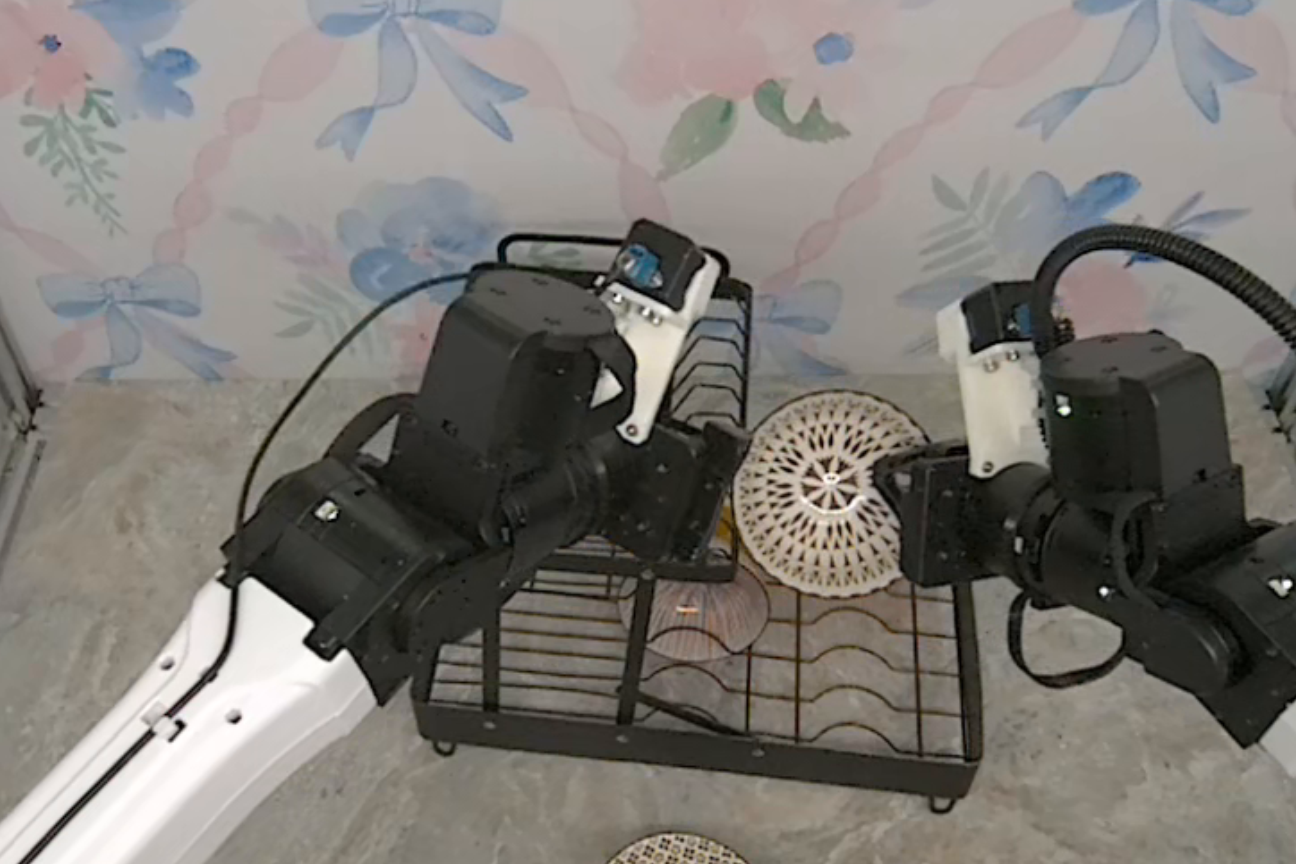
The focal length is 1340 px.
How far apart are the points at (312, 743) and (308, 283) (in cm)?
76.6
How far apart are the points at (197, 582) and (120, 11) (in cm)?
43.8
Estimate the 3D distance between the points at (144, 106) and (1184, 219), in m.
0.855
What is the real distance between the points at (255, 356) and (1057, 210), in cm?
71.8
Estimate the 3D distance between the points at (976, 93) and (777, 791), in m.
0.559
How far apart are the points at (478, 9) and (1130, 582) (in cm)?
66.8
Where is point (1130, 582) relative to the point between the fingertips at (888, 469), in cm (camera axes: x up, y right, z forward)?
-5.6, 4.7, -21.7
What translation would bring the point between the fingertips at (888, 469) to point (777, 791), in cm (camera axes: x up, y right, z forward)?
-22.5, -3.0, 22.0
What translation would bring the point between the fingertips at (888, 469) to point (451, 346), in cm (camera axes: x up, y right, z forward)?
3.4, -22.3, -25.9
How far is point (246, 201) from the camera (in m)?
1.107
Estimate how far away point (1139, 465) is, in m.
0.544
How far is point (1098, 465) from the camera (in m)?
0.559
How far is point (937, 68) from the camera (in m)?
1.021
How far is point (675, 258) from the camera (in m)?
0.579
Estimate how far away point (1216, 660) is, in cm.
50.8
